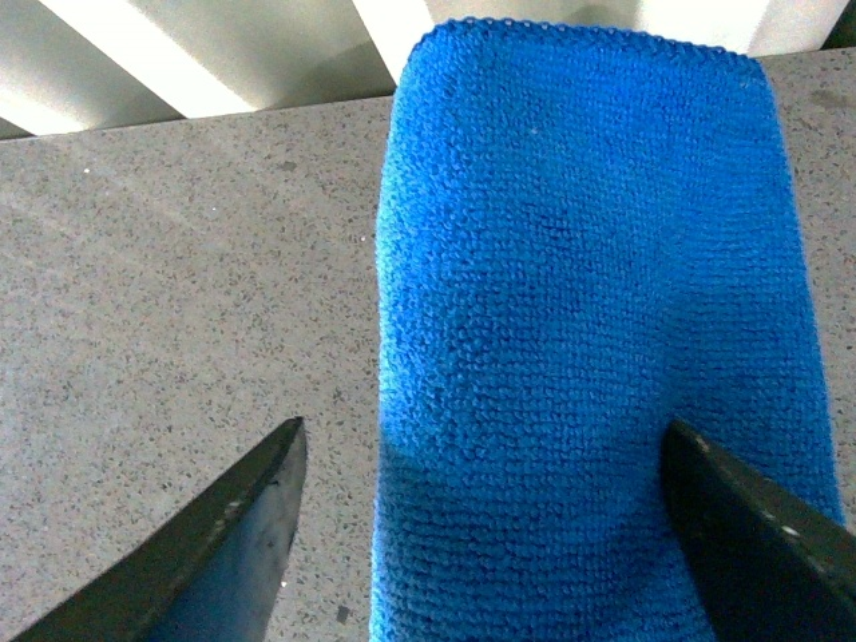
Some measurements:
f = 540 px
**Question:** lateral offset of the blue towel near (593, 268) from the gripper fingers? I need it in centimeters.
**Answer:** right 2.2 centimeters

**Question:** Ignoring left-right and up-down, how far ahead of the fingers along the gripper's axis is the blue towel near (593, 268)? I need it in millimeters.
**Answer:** about 15 millimeters

